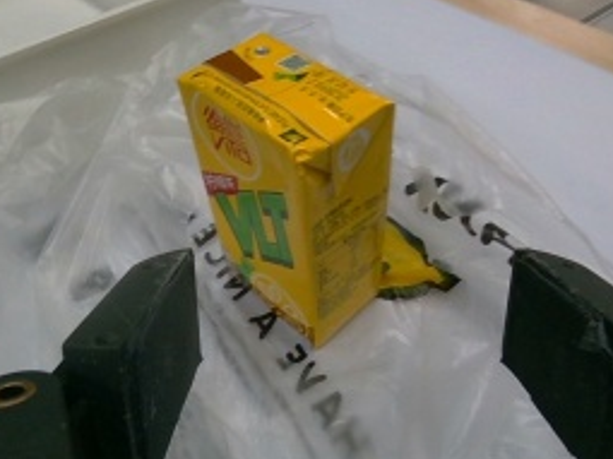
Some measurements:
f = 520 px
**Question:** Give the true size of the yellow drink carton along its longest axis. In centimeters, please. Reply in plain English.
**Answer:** Taking its longest dimension, the yellow drink carton measures about 11.7cm.

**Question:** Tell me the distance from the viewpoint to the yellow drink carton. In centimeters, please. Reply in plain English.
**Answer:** The camera sees the yellow drink carton at a depth of 15.5cm.

